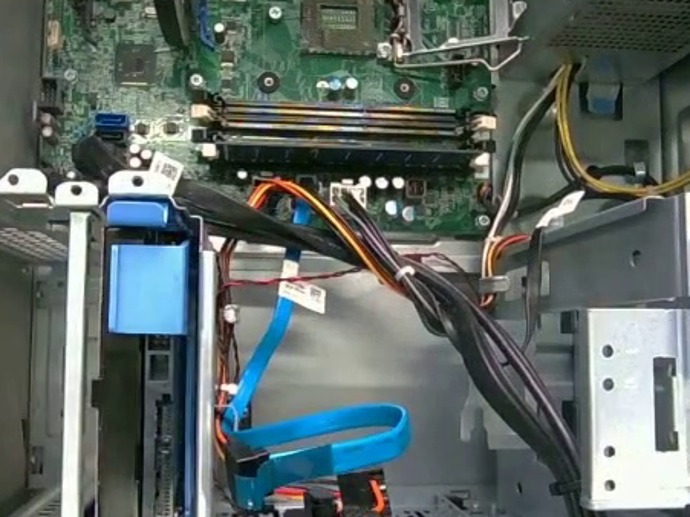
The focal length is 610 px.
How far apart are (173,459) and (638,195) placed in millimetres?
250

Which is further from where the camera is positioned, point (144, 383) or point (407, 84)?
point (407, 84)

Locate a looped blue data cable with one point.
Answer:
[315,442]

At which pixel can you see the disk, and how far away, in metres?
(165,451), 0.173 metres

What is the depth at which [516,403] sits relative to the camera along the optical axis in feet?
0.727

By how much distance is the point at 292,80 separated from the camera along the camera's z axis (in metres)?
0.336

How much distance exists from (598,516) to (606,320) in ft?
0.222

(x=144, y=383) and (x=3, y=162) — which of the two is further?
(x=3, y=162)

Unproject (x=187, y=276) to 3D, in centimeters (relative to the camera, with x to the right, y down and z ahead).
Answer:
(-4.7, 0.5, 17.9)

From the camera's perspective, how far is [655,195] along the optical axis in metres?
0.307

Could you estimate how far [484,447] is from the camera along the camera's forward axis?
34.2 centimetres

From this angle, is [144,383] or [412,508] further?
[412,508]

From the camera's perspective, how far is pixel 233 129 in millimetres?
321

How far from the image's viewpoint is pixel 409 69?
34.7cm

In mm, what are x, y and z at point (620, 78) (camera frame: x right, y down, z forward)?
(158, -103, 372)

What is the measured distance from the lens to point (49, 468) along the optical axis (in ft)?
0.985

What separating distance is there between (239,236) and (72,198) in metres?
0.100

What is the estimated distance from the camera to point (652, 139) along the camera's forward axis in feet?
1.239

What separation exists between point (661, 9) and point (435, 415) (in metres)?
0.227
